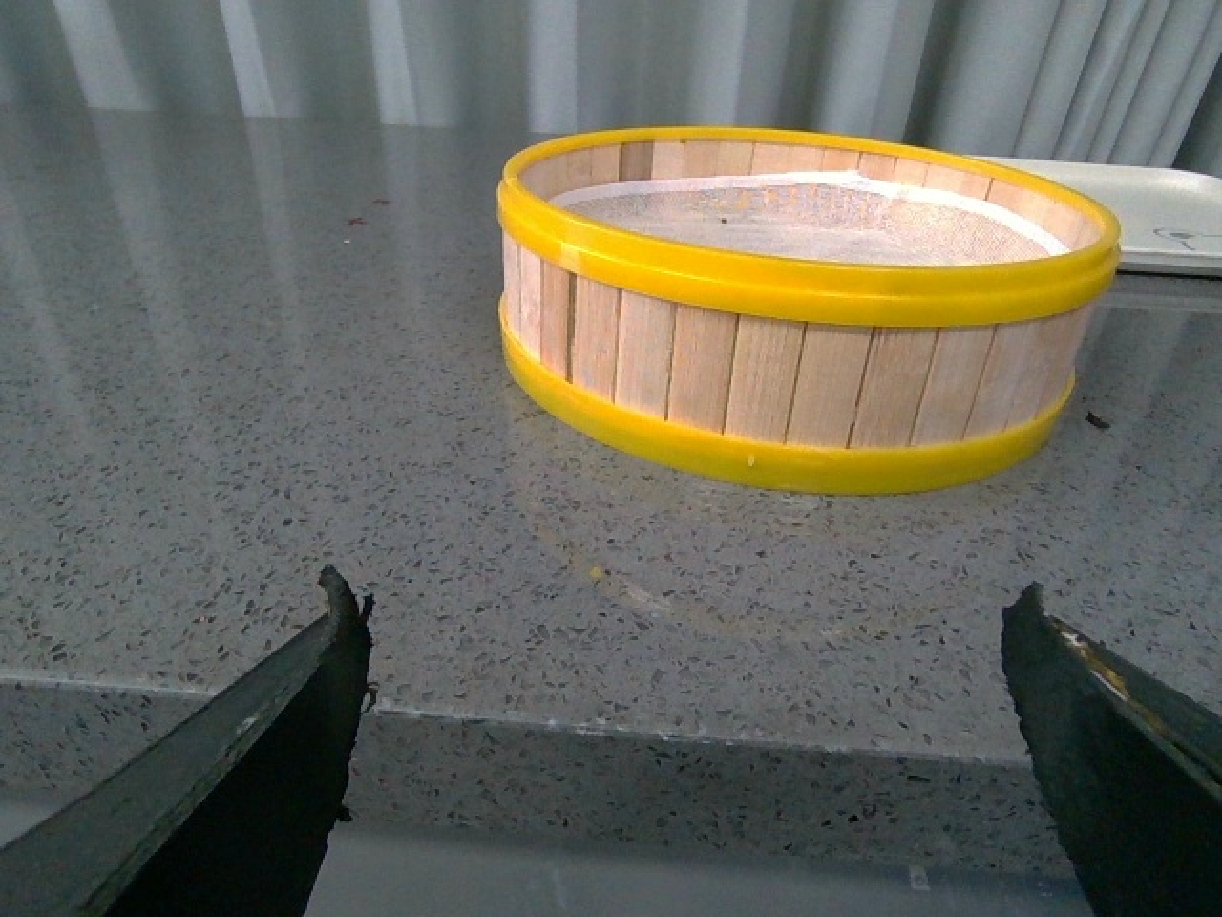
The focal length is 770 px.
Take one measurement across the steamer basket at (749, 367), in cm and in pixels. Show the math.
True size ≈ 18.5 cm
Edge pixels: (504, 278), (1079, 342)
Size in the image = √((1079 − 504)² + (342 − 278)²) = 579 px
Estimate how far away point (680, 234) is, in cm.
35.7
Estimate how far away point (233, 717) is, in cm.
7.4
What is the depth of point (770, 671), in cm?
16.7
